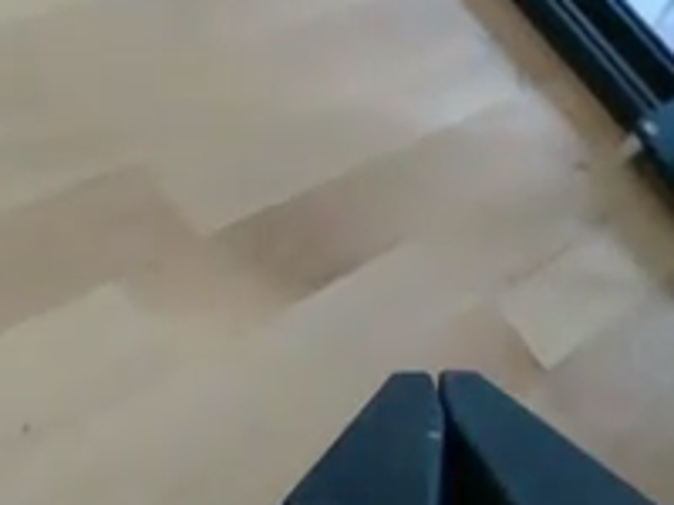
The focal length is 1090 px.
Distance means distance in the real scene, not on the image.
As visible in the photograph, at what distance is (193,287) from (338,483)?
41.3 centimetres

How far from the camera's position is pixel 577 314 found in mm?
589

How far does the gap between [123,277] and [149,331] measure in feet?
0.09

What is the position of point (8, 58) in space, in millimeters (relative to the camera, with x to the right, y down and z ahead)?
(-155, -91, 508)

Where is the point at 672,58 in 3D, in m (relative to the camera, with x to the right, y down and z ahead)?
(0.227, -0.132, 0.737)

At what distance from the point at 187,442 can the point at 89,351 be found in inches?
2.15

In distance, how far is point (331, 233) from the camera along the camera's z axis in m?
0.54

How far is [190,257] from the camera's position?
495mm

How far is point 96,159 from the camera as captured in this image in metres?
0.50

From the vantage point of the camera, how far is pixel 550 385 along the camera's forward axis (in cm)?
55.3

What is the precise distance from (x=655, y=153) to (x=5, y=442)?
43.3 cm

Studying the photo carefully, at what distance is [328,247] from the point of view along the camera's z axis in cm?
53.6

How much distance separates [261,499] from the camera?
446 millimetres

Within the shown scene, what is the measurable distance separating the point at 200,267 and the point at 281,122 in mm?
109

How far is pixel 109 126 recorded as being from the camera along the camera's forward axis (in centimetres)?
51.5

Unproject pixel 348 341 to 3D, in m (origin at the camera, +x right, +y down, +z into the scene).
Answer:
(0.005, 0.041, 0.510)

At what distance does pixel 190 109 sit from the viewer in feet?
1.78

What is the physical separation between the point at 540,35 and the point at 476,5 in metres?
0.05
